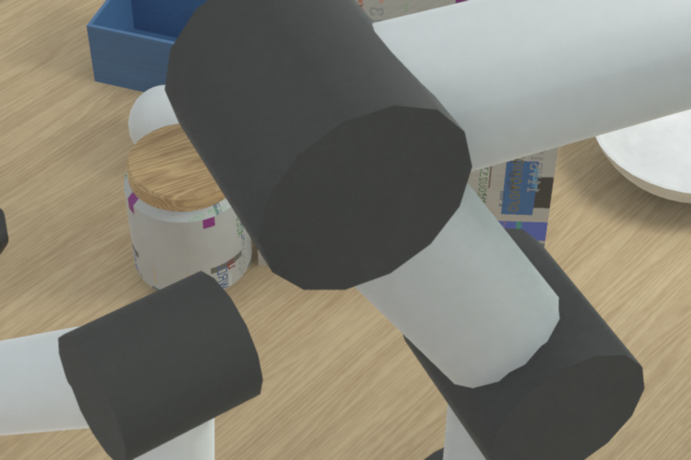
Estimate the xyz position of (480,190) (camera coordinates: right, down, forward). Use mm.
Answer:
(95, -28, 1028)

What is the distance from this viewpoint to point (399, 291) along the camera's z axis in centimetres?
65.7

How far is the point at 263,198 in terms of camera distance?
0.552 meters

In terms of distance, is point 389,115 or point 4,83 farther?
point 4,83

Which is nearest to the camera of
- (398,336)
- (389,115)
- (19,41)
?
(389,115)

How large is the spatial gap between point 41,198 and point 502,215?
36.4cm

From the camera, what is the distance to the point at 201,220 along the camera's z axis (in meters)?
1.010

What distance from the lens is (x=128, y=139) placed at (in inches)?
47.04

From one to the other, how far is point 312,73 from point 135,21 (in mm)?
758

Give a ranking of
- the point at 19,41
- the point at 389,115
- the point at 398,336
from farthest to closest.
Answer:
the point at 19,41 → the point at 398,336 → the point at 389,115

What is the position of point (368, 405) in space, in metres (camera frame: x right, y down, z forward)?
(0.016, 0.120, 0.999)

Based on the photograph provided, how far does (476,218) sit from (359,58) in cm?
12.4

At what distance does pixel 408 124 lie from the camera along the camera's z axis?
1.829 ft

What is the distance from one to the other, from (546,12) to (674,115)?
2.010 ft

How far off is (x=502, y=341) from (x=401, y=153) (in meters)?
0.174

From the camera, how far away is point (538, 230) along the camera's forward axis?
105.3 centimetres

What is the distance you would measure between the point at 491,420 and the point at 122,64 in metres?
0.600

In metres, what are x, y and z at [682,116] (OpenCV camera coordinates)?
(0.276, -0.094, 1.201)

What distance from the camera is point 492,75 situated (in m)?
0.600

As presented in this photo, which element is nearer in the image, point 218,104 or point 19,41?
point 218,104

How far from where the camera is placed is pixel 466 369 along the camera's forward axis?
0.726 metres

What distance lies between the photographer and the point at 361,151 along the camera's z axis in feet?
1.822
